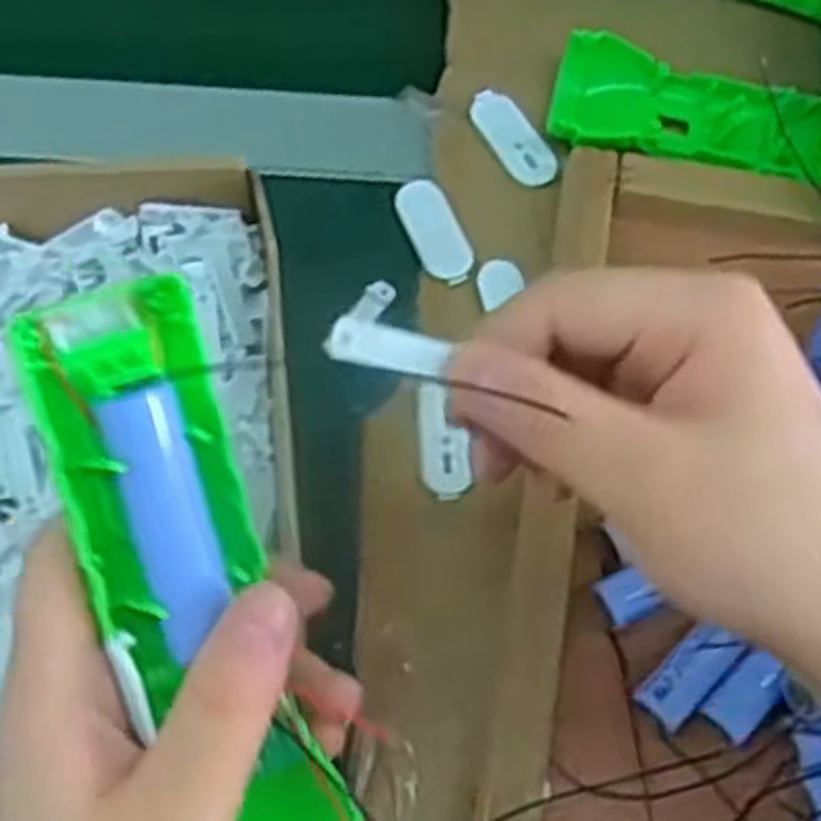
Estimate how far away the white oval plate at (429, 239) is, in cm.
50.8
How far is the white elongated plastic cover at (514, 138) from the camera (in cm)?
52.9
